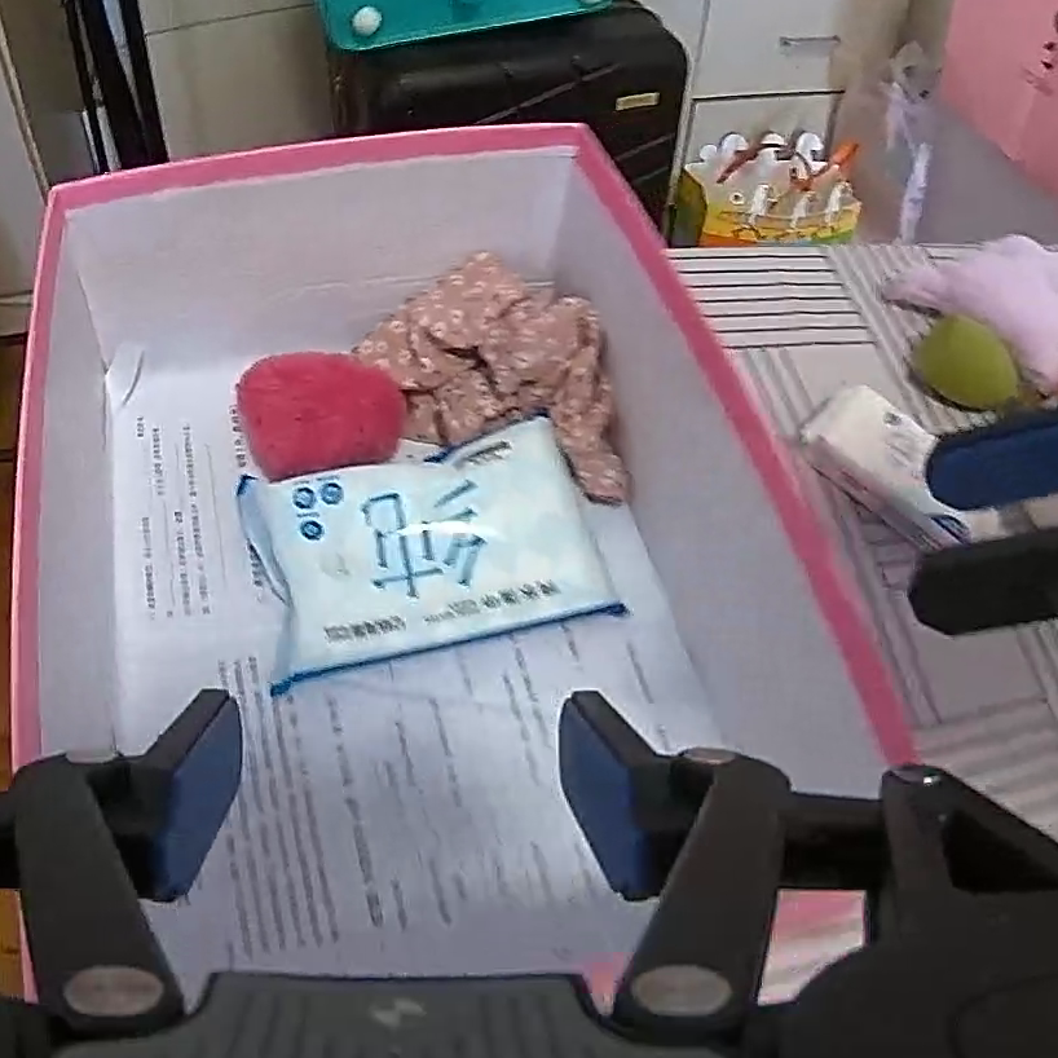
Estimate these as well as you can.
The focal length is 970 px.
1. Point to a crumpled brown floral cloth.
(502, 349)
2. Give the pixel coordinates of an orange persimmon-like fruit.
Not found
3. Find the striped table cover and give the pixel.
(1019, 724)
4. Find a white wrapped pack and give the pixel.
(871, 453)
